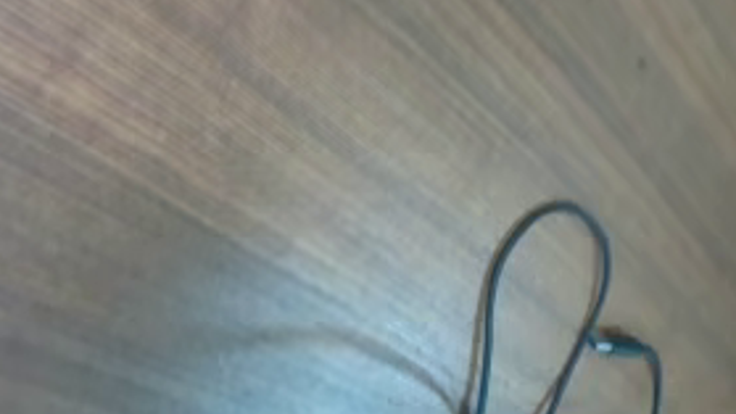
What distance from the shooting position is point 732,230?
0.539 m

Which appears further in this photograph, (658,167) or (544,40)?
(658,167)

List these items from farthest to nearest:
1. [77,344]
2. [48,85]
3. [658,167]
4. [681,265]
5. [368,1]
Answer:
[681,265] → [658,167] → [368,1] → [77,344] → [48,85]

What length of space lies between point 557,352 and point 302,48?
0.225 meters

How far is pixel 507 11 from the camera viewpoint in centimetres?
40.1

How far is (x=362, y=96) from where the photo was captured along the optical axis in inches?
14.52

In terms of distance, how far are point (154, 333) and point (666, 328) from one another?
1.054 feet

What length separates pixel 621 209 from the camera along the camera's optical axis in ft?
1.553

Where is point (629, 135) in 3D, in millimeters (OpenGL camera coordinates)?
(144, 40, -462)

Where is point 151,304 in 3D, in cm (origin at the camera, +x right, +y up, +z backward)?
(-7.8, -3.7, -34.0)

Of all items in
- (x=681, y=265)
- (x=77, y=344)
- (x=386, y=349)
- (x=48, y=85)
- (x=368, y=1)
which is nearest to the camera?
(x=48, y=85)

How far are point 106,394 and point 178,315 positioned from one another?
0.038m

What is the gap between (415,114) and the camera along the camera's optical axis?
0.385 meters

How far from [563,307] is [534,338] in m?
0.025

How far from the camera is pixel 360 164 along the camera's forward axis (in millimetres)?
376

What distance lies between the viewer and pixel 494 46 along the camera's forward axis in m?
0.400

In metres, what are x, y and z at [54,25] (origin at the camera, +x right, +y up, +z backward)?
(-0.096, 0.056, -0.305)

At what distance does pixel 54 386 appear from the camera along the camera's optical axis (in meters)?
0.327

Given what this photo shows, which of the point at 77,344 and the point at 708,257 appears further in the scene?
the point at 708,257

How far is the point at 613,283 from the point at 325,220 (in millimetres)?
197

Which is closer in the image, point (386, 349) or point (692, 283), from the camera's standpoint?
point (386, 349)

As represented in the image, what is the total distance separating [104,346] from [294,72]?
124 millimetres

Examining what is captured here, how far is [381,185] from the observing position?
383mm
